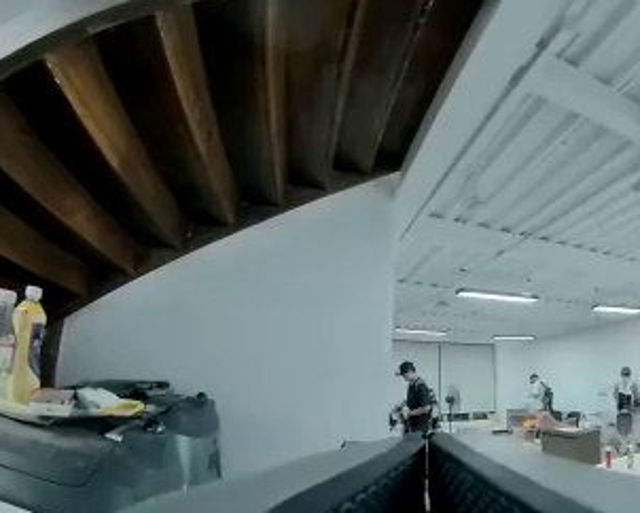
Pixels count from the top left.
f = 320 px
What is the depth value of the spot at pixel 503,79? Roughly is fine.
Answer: 4 feet
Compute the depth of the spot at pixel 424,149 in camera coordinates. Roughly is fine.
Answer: 5 feet
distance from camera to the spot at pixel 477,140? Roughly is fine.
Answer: 5 feet
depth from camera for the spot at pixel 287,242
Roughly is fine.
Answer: 6 feet
